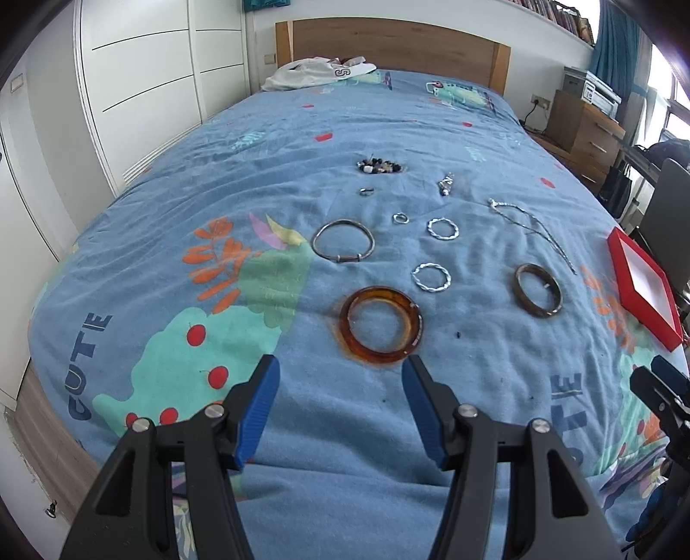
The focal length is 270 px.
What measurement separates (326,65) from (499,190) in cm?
126.6

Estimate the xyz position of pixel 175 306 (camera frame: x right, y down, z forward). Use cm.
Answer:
(-18.1, 1.8, 24.9)

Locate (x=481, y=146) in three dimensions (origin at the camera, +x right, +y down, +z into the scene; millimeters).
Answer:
(367, -378, 553)

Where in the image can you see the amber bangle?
(381, 326)

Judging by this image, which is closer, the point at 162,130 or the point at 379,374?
the point at 379,374

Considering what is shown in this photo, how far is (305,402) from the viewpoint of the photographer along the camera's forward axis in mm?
189

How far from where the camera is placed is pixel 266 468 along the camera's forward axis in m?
0.15

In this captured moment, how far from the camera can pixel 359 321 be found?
241 mm

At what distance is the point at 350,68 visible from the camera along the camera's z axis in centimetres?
103.5

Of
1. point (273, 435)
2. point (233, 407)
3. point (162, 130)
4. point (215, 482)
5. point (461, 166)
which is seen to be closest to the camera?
point (215, 482)

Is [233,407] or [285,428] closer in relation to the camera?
[233,407]

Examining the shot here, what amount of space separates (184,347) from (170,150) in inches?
27.96

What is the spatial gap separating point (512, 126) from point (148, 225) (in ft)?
4.70

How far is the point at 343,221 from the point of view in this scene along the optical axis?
320mm

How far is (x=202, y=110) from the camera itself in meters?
1.08

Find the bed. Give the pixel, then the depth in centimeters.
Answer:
[302,142], 47.5 centimeters

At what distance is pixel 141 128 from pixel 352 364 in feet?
4.12

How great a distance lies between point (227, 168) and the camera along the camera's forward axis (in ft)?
1.39

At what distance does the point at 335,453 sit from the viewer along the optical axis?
0.17 metres
